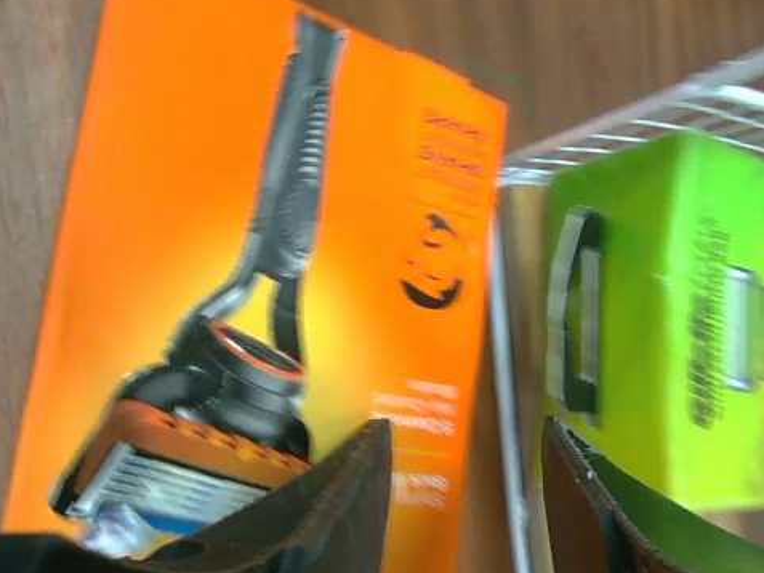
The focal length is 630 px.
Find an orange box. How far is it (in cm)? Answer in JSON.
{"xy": [346, 306], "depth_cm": 15.0}
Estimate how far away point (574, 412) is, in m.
0.168
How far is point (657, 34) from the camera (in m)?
0.255
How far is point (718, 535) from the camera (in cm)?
7.9
